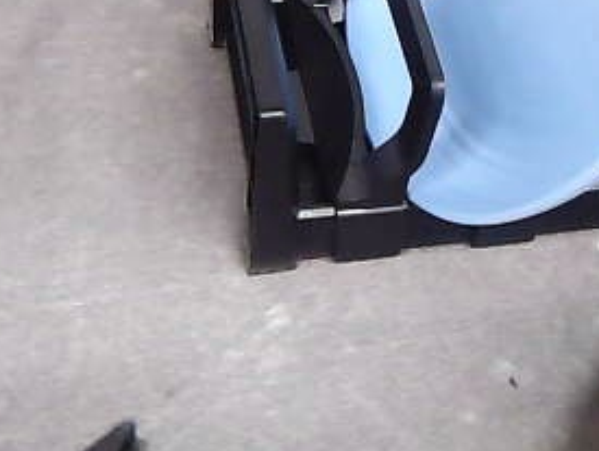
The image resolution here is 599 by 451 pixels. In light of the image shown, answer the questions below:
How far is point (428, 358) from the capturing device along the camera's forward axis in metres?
0.324

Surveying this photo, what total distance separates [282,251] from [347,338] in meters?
0.036

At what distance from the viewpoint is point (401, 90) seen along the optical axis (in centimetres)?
35.5

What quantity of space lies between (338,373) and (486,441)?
0.052m

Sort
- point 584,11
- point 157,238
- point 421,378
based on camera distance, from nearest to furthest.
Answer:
1. point 584,11
2. point 421,378
3. point 157,238

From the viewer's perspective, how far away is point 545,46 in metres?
0.315

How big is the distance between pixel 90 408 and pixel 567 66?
18.1 centimetres

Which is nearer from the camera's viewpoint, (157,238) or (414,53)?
(414,53)

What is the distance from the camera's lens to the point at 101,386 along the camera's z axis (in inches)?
12.27

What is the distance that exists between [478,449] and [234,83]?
167mm

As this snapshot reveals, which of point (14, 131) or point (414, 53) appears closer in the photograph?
point (414, 53)

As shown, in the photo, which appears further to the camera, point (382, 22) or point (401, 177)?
point (382, 22)

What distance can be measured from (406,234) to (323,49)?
3.10 inches

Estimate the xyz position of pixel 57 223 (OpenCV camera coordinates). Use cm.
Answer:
(-8.2, -0.1, 34.5)

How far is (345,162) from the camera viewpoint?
335 mm

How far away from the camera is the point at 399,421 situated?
311 millimetres

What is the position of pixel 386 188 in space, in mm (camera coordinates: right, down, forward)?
(29, -12, 325)

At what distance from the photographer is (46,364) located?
314 millimetres

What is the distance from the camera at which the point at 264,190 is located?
0.307 metres

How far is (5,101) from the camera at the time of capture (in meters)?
0.374

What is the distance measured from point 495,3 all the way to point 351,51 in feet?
0.194

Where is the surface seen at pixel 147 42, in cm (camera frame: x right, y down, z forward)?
(-6.0, -7.2, 39.7)

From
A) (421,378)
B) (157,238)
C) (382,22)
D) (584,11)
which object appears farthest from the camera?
(382,22)
